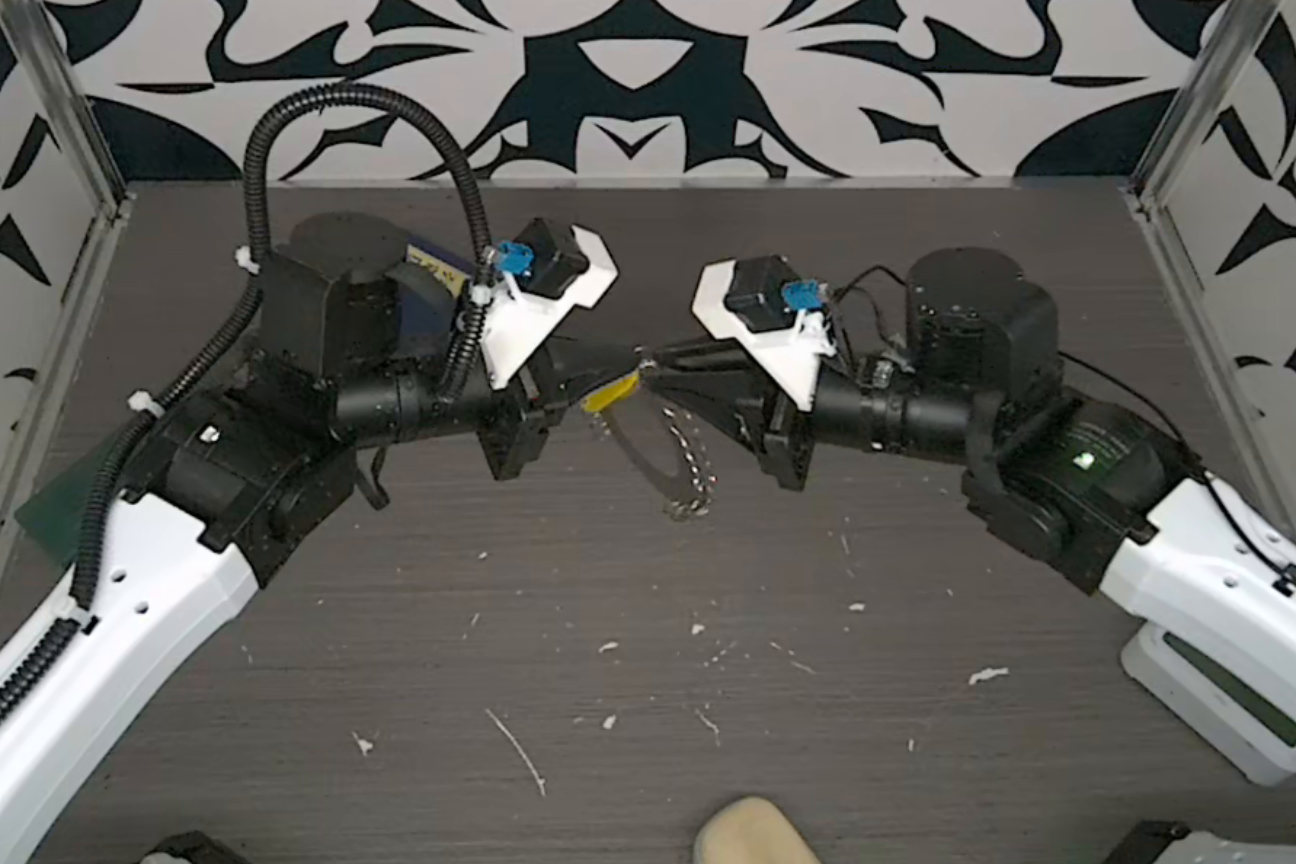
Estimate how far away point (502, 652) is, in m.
0.900
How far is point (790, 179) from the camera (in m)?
1.270
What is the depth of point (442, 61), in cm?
114.6
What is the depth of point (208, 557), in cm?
47.2
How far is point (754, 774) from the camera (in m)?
0.845
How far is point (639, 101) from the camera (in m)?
1.183
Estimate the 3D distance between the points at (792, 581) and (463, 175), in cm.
56.2
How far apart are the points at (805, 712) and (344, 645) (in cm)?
37.6
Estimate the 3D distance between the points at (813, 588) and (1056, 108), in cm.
61.3
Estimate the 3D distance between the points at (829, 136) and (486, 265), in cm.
78.6
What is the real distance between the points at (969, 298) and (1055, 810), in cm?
50.8
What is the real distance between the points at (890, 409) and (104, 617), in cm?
39.2
